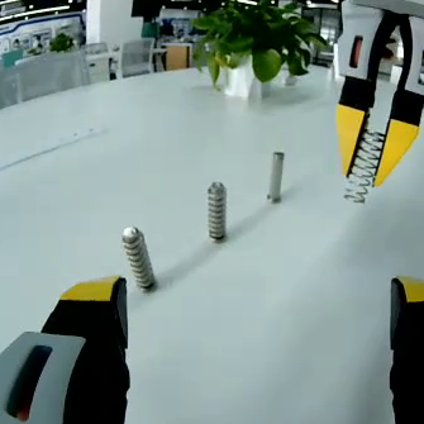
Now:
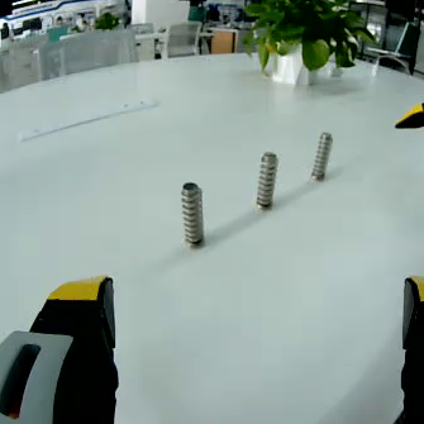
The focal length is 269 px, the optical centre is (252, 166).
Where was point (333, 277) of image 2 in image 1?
[297, 309]
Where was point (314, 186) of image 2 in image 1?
[270, 210]
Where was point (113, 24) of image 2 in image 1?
[67, 45]
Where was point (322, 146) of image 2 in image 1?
[275, 166]
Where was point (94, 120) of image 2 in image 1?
[45, 153]
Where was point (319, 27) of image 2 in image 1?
[269, 36]
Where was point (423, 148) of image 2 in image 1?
hidden
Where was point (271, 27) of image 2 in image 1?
[220, 39]
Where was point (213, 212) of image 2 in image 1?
[162, 250]
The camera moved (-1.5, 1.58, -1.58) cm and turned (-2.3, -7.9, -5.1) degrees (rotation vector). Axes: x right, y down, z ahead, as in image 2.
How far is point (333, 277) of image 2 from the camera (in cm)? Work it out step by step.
Match in image 1: (297, 309)
Lens distortion: too large to triangulate
Estimated depth: about 19.4 cm
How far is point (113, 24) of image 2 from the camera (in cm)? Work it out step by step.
Match in image 1: (67, 45)
Lens distortion: too large to triangulate
Estimated depth: about 253.8 cm
